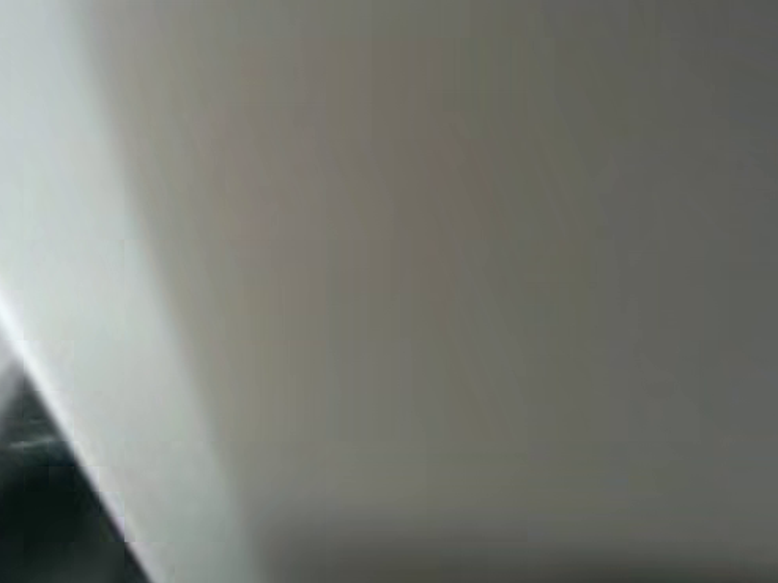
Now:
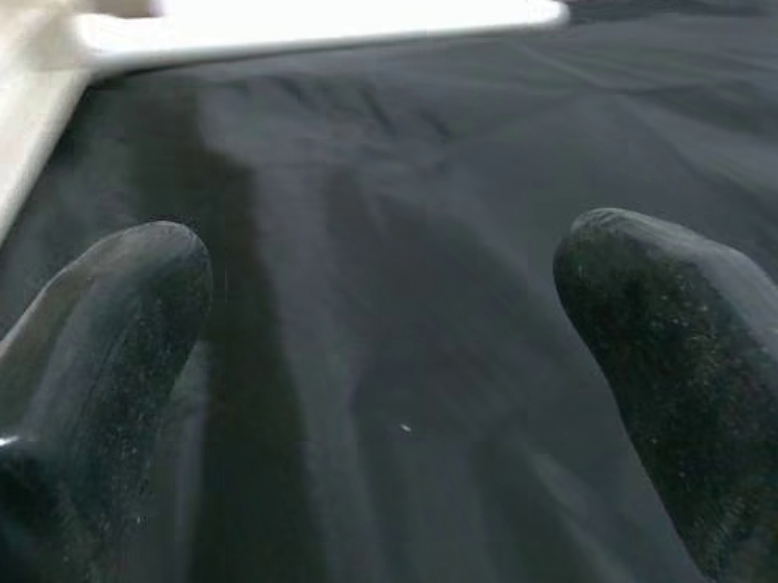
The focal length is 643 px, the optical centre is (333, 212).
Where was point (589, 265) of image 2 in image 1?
on the gripper
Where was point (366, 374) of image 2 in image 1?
out of view
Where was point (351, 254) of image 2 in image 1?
out of view
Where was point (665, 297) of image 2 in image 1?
on the gripper
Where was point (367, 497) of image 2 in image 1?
out of view
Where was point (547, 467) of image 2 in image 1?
out of view
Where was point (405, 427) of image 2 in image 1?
out of view
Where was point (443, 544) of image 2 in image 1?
out of view
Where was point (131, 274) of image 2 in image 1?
on the gripper
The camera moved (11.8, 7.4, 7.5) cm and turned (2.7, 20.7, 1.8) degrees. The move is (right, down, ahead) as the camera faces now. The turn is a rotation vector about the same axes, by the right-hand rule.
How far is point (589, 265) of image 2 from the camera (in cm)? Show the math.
Match in image 1: it moves with the camera, so can't triangulate
Depth by eye ≈ 9.3 cm
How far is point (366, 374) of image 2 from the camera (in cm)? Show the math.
Match in image 1: out of view, so can't triangulate
Depth by eye ≈ 20.8 cm
